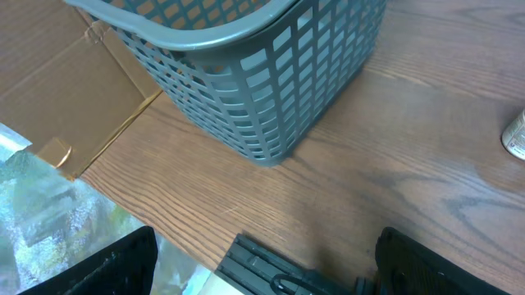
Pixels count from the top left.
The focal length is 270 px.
[request] How far are the pincers' tips from the basket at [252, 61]? Answer in cm.
[reply] approx. 17.6 cm
